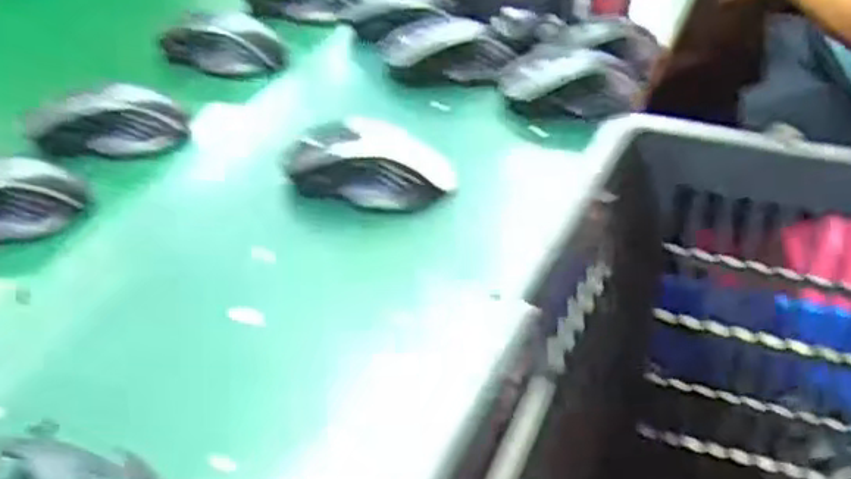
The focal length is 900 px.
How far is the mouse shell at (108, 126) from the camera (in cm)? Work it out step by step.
Edges: (30, 121), (189, 121)
Real size ≈ 12.2 cm
Apparent size = 189 − 30 = 159 px
Depth = focal length × real size ÷ apparent size = 900 × 12.2 ÷ 159 = 69.1 cm
